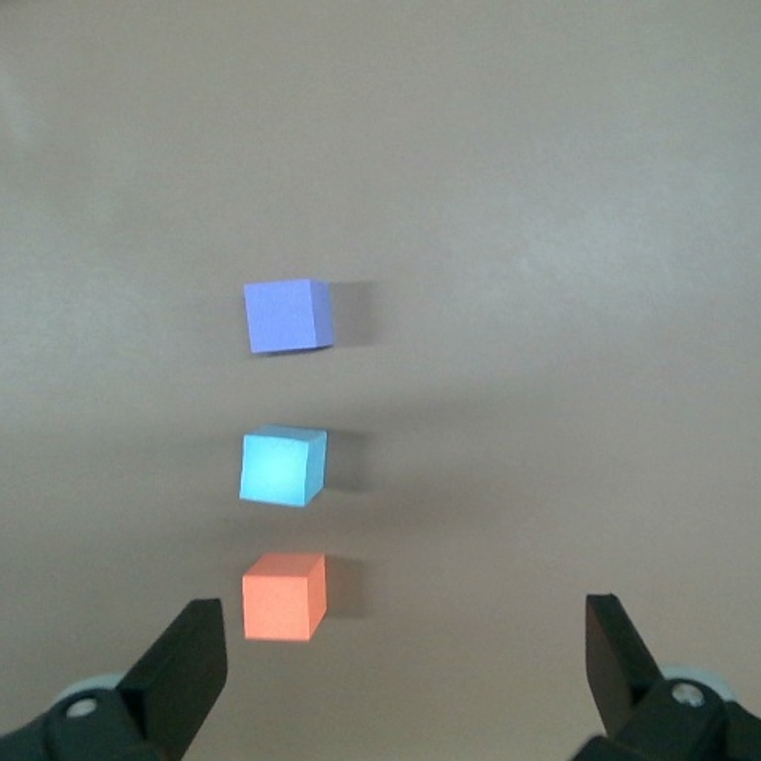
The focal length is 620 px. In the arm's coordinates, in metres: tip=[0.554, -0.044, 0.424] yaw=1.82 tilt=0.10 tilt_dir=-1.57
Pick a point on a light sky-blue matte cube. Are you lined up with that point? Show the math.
Light sky-blue matte cube: at (281, 455)
Spot straight below the gripper: (475, 403)
Error right in the picture ≈ -0.170 m
Error up in the picture ≈ -0.037 m
Picture right, in the arm's axes = (cos(yaw), sin(yaw)) = (cos(1.82), sin(1.82)) = (-0.247, 0.969)
Picture up, in the arm's axes = (-sin(yaw), cos(yaw)) = (-0.969, -0.247)
Move = error right * picture right + error up * picture up = -0.170 * (-0.247, 0.969) + (-0.037) * (-0.969, -0.247) = (0.078, -0.156) m
Target = tip + move = (0.554, -0.044) + (0.078, -0.156) = (0.632, -0.200) m
Distance to move = sqrt(0.078^2 + (-0.156)^2) = 0.174 m
Lined up (within 0.02 m)? 0.174 >= 0.02, so no
